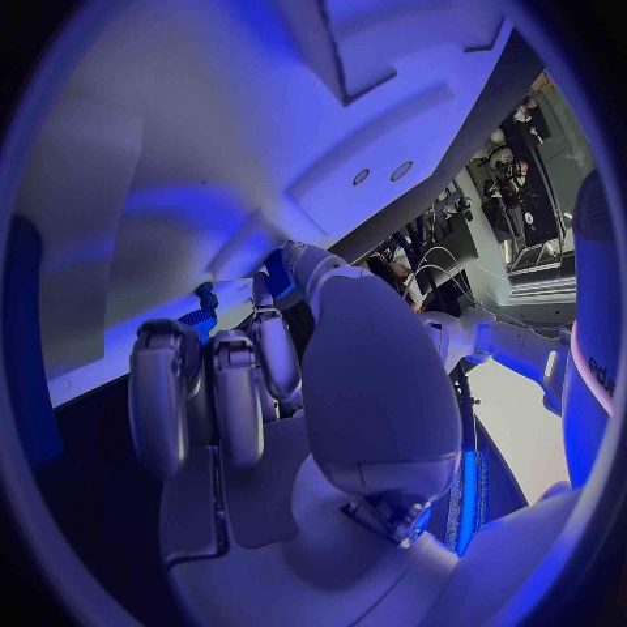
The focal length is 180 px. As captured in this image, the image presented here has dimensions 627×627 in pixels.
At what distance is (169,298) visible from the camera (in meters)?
0.097

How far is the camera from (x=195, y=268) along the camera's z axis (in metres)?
0.094

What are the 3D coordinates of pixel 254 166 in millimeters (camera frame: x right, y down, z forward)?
(-23, -49, 61)

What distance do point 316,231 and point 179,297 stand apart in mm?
123

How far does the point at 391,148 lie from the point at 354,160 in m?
0.028

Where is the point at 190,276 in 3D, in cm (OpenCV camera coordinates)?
(-7.6, -1.9, 9.6)

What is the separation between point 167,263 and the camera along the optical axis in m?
0.072

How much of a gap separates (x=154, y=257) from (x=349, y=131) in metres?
0.106

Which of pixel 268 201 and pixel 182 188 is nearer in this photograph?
pixel 182 188

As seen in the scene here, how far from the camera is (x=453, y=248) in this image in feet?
3.271

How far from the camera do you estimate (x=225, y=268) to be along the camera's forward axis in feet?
0.333

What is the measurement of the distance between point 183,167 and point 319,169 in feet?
0.212

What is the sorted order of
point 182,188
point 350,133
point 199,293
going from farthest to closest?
point 199,293 → point 350,133 → point 182,188

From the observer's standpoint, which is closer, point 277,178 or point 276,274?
point 277,178

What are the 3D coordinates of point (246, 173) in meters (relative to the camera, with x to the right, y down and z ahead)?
(-0.026, -0.047, 0.061)

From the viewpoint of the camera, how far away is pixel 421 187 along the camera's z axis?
223mm

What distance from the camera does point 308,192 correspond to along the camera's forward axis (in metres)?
0.086

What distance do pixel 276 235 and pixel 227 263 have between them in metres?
0.034

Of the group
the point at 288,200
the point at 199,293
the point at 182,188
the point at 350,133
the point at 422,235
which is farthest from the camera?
the point at 422,235

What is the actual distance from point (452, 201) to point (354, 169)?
135.2cm

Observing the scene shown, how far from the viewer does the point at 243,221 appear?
8.8 centimetres

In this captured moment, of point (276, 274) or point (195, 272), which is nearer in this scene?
point (195, 272)

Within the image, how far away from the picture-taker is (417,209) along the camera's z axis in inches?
14.58
